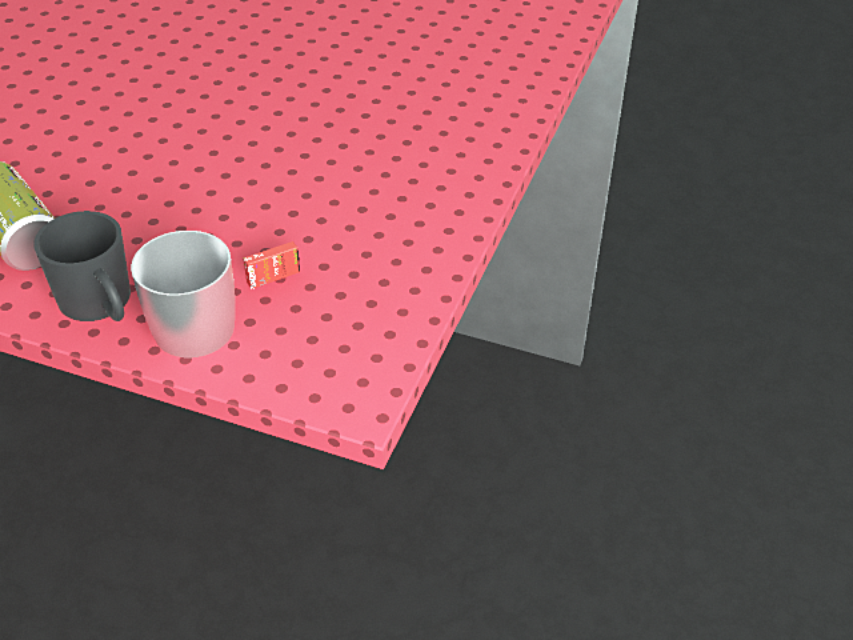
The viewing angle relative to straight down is 46 deg.
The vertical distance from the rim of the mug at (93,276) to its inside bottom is 0.070 m.
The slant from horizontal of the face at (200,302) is 89 deg.
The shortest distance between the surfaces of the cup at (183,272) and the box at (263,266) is 0.032 m.
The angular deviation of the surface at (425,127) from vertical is 90 deg.
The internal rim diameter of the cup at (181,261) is 0.087 m.
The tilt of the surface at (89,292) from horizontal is 86 deg.
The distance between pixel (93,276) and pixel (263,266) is 0.165 m.
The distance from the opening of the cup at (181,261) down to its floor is 0.085 m.
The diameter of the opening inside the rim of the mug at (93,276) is 0.074 m.
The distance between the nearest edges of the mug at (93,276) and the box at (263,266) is 0.114 m.
